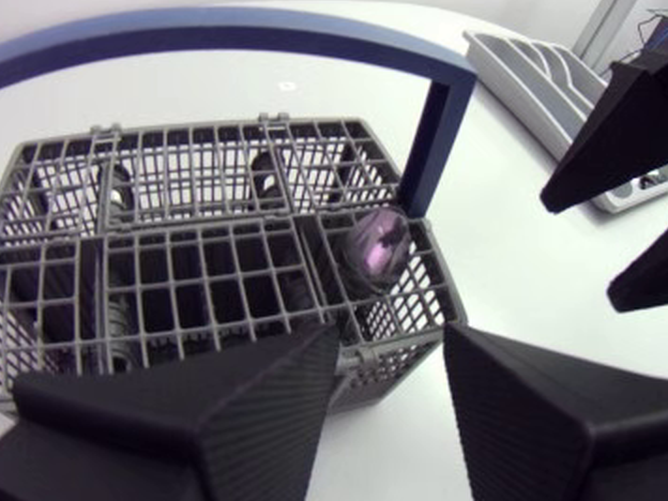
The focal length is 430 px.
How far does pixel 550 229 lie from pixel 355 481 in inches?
12.99

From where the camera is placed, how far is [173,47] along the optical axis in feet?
0.35

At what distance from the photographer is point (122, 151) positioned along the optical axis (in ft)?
0.70

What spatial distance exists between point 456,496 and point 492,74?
21.54 inches

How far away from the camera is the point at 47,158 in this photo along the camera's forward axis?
0.19m

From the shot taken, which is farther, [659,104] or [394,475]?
[394,475]

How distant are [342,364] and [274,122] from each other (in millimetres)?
145

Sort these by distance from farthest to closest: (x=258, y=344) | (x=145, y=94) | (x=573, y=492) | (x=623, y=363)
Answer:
(x=145, y=94) → (x=623, y=363) → (x=258, y=344) → (x=573, y=492)

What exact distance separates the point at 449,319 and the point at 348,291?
50 millimetres

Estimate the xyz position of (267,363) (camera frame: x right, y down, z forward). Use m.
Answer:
(-0.012, 0.019, 0.071)

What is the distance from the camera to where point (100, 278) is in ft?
0.54

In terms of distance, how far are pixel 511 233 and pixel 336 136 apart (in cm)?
23.4

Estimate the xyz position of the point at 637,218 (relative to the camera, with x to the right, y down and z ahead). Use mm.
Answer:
(413, -39, 476)

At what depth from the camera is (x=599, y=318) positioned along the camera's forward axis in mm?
354

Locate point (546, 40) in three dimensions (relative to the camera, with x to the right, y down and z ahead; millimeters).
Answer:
(629, -635, 1051)

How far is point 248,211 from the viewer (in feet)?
0.65

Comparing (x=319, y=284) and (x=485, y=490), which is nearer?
(x=485, y=490)

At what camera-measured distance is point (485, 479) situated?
70 millimetres

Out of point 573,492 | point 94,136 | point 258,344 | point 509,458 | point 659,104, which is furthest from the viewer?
point 94,136

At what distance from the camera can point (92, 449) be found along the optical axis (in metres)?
0.04

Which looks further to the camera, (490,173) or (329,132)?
(490,173)

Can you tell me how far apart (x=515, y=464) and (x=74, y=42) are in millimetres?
140

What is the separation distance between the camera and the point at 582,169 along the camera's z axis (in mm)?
155
